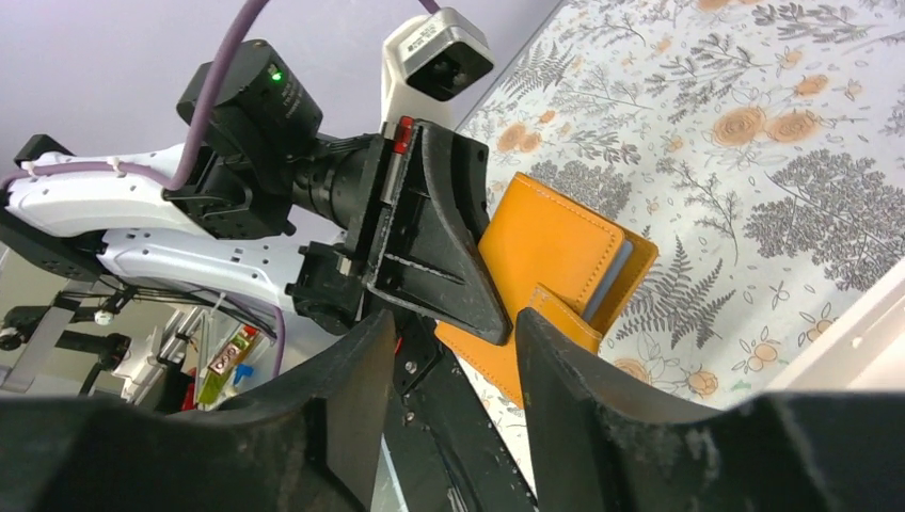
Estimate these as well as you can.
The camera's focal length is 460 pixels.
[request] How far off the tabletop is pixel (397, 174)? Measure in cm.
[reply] 23.1 cm
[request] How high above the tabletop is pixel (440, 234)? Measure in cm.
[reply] 20.1 cm
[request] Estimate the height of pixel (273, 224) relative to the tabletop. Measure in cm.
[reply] 23.8 cm
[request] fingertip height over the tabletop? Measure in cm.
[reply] 24.5 cm
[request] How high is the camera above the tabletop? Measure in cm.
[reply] 34.3 cm
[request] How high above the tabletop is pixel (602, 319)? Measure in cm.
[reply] 15.1 cm
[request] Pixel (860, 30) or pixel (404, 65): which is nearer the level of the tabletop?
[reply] pixel (860, 30)
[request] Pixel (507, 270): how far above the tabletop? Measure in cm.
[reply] 17.8 cm
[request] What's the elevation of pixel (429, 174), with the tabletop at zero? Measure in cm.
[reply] 22.4 cm
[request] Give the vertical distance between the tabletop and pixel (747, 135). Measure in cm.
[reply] 0.0 cm
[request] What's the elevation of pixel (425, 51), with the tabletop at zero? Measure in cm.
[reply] 25.5 cm
